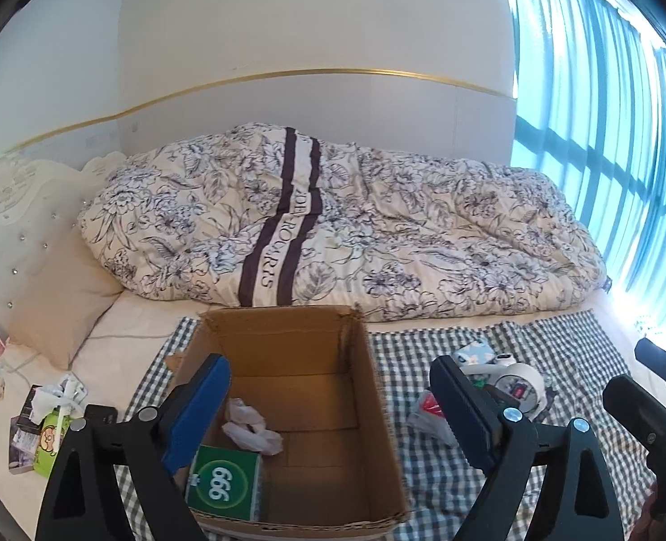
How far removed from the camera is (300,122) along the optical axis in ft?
3.569

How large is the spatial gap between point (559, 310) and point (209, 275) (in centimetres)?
84.2

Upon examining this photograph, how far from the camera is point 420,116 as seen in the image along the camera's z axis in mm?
1046

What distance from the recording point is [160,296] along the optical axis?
0.589 metres

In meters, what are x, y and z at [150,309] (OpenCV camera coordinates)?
(-0.459, 0.092, 0.581)

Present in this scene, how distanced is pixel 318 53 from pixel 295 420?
1.287 meters

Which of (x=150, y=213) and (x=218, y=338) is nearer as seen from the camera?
(x=218, y=338)

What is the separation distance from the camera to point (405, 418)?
36.8 cm

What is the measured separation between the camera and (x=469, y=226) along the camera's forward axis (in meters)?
0.728

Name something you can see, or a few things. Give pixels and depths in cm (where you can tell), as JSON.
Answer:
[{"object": "tape roll", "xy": [522, 385]}, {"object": "open box", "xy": [367, 370], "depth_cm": 30.2}, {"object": "green carton", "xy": [226, 482], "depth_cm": 21.3}, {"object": "crumpled paper", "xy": [253, 430], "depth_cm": 33.1}]

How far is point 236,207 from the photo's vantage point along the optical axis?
0.734m

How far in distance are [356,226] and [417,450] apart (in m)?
0.585

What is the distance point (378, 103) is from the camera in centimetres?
103.0

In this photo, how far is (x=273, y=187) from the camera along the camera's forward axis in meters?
0.745

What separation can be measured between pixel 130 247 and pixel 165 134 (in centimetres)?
87.8

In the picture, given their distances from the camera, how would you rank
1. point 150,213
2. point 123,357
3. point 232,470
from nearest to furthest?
1. point 232,470
2. point 123,357
3. point 150,213

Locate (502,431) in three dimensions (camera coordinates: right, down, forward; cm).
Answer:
(5.3, 4.9, 6.3)

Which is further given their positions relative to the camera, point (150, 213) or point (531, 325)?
point (150, 213)
